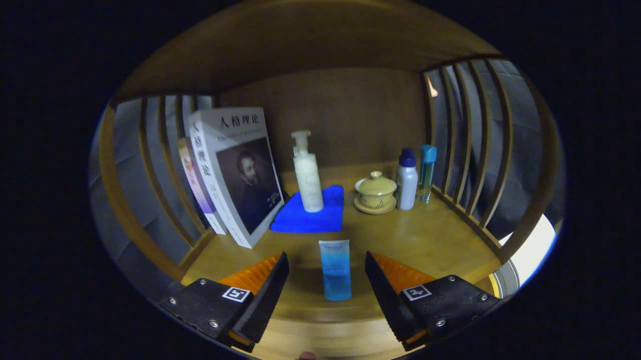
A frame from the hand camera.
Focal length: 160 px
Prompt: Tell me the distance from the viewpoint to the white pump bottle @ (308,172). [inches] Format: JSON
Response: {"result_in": 11.6}

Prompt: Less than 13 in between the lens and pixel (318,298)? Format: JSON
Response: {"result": true}

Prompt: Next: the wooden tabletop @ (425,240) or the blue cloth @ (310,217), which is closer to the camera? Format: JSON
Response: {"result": "wooden tabletop"}

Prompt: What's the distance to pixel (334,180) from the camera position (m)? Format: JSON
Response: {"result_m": 0.419}

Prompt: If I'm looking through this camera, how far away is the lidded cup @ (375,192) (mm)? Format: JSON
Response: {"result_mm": 288}

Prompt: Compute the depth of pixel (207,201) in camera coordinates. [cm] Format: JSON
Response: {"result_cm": 25.4}

